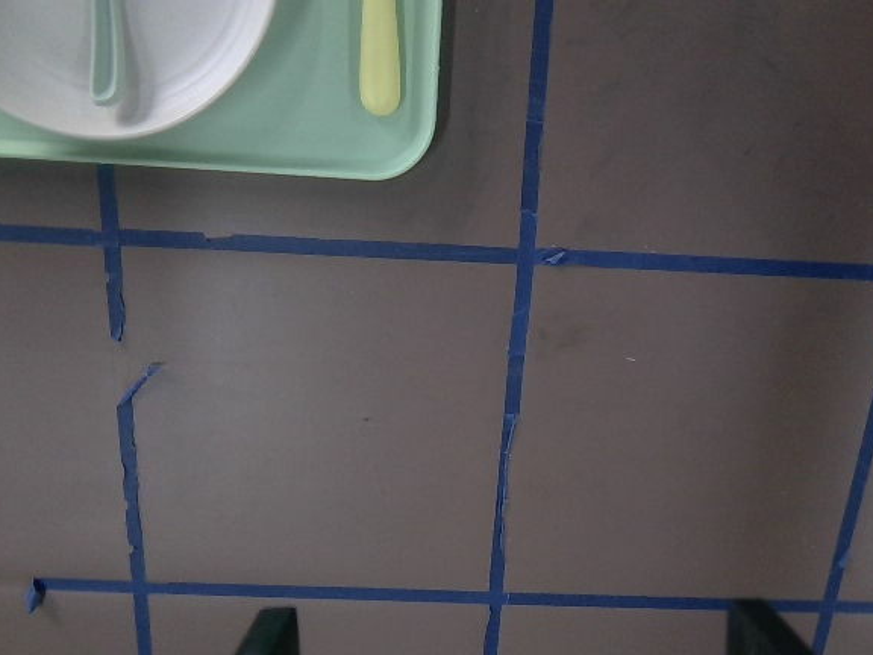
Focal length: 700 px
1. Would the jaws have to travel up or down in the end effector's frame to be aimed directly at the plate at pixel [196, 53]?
Move the gripper up.
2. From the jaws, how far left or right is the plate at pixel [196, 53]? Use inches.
Looks like 6.1 in to the left.
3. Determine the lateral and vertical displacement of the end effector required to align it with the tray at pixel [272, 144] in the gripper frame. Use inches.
It's 4.7 in to the left and 6.2 in up in the gripper's frame.
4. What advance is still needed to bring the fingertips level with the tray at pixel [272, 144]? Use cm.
25.3 cm along the approach axis.
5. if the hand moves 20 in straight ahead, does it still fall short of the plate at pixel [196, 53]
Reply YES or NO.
NO
